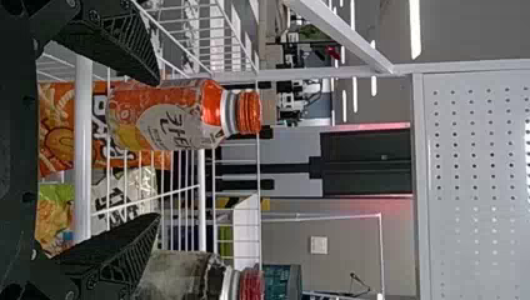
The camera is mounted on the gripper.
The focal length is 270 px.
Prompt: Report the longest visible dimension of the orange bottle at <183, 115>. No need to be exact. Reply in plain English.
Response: Roughly 131 mm.

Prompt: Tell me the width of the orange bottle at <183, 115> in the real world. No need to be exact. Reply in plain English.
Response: 57 mm or so.

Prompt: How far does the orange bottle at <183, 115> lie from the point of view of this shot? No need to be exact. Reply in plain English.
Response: Close to 220 mm.

